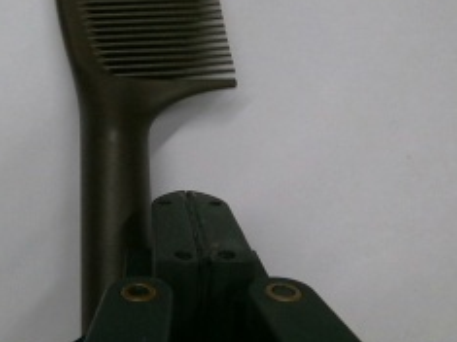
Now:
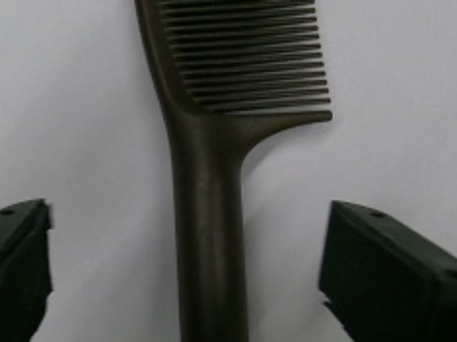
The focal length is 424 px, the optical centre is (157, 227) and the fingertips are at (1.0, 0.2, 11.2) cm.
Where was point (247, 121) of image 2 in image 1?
[155, 85]
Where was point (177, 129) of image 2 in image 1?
[88, 86]
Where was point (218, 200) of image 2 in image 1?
[124, 152]
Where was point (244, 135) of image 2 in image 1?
[151, 97]
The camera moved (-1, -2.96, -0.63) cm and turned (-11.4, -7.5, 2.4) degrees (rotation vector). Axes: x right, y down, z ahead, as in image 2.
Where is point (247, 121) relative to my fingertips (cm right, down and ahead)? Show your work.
Same point in image 1: (155, 85)
Lens distortion: small
Corrected for the turn = (155, 85) rotated by (11.4, 7.5, -2.4) degrees = (205, -20)
Shift in y = -20 - 121 = -141 px
Pixels from centre = -20 - 227 = -247 px
Depth = (focal length × move down - pixels from centre × move ahead) / shift = (424 × (-2.96) - (-247) × (-0.63)) / (-141) = (-1255.04 - 155.61) / (-141) = -1410.65 / (-141) = 10.0 cm
Right of the camera = (x - centre x) × depth / focal length = (247 - 157) × 10.0 / 424 = 2.1 cm
Down from the camera = (y - centre y) × depth / focal length = (121 - 227) × 10.0 / 424 = -2.5 cm
From the fingertips = (right, down, depth) - fingertips = (2.1, -2.5, 10.0) - (1.0, 0.2, 11.2) = (1.1, -2.7, -1.2) cm
If I closed now, would that point be between the fingertips? no
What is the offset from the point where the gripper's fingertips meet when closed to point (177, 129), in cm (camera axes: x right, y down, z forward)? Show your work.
Same point in image 1: (88, 86)
Lens distortion: small
Corrected for the turn = (88, 86) rotated by (11.4, 7.5, -2.4) degrees = (132, -11)
Shift in y = -11 - 129 = -140 px
Pixels from centre = -11 - 227 = -238 px
Depth = (focal length × move down - pixels from centre × move ahead) / shift = (424 × (-2.96) - (-238) × (-0.63)) / (-140) = (-1255.04 - 149.94) / (-140) = -1404.98 / (-140) = 10.0 cm
Right of the camera = (x - centre x) × depth / focal length = (177 - 157) × 10.0 / 424 = 0.5 cm
Down from the camera = (y - centre y) × depth / focal length = (129 - 227) × 10.0 / 424 = -2.3 cm
From the fingertips = (right, down, depth) - fingertips = (0.5, -2.3, 10.0) - (1.0, 0.2, 11.2) = (-0.5, -2.5, -1.2) cm
If I closed now, would that point be between the fingertips? no
